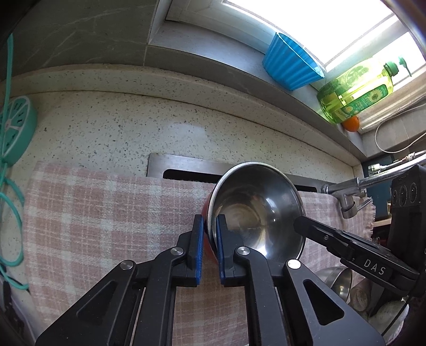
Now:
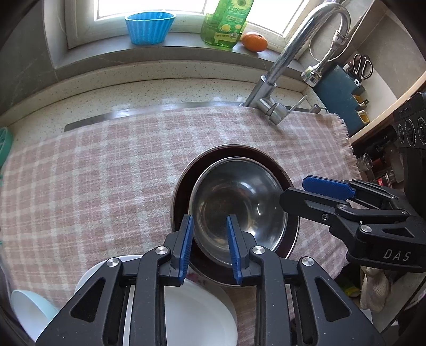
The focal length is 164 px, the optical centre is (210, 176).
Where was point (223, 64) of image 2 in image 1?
[324, 137]
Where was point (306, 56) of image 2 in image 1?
[369, 136]
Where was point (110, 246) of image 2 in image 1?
[231, 331]
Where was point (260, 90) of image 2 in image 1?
[348, 189]
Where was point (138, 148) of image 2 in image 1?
hidden
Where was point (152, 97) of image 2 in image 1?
[266, 155]
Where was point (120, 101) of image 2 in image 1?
[234, 147]
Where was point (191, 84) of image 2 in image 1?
[295, 148]
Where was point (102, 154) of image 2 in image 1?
hidden
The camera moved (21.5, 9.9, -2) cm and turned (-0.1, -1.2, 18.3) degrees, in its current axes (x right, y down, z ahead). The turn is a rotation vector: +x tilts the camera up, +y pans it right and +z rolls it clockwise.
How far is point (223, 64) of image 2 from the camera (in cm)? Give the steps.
Match in image 1: (324, 137)
Lens distortion: too large to triangulate
Depth by eye: about 34.3 cm
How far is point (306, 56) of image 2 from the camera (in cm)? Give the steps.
Match in image 1: (369, 136)
Lens distortion: too large to triangulate
Depth by eye: about 42.8 cm
